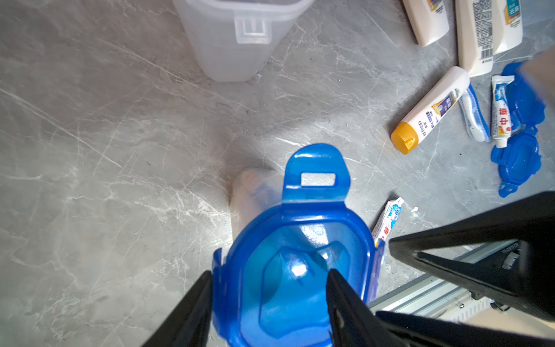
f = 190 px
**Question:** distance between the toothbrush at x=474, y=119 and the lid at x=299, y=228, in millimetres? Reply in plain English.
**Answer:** Straight-line distance, the toothbrush at x=474, y=119 to the lid at x=299, y=228: 365 mm.

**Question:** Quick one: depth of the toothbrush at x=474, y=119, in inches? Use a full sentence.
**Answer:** Measured from the camera, the toothbrush at x=474, y=119 is 11.4 in away.

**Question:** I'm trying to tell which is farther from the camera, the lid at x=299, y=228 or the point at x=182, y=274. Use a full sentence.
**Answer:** Of the lid at x=299, y=228 and the point at x=182, y=274, the one farther from the camera is the point at x=182, y=274.

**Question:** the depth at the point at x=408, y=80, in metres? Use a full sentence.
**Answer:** From the lens, the point at x=408, y=80 is about 0.263 m away.

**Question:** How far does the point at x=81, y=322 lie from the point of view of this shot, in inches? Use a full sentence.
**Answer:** The estimated depth of the point at x=81, y=322 from the camera is 8.3 in.

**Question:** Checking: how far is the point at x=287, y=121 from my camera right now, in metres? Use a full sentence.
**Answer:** The point at x=287, y=121 is at a depth of 0.230 m.

